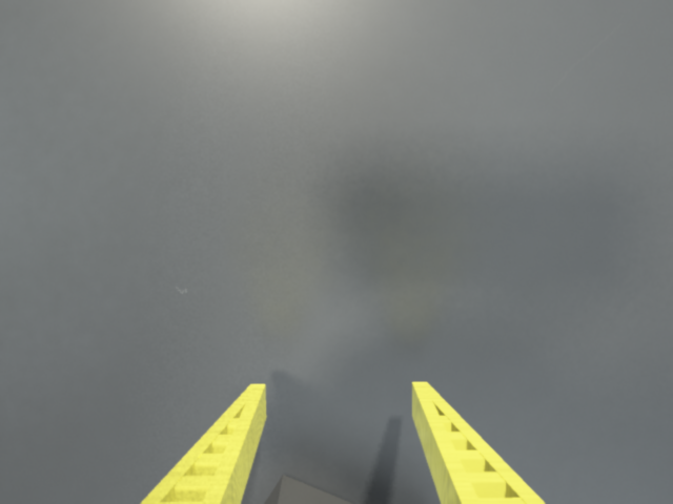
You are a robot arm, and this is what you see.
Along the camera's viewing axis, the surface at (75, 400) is 14.7 centimeters out.
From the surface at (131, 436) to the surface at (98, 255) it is 6.4 centimeters.
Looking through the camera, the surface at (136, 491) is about 16.1 centimeters away.
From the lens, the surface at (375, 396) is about 14.1 centimeters away.
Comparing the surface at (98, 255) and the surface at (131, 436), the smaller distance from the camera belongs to the surface at (98, 255).
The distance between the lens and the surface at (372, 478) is 15.4 centimeters.
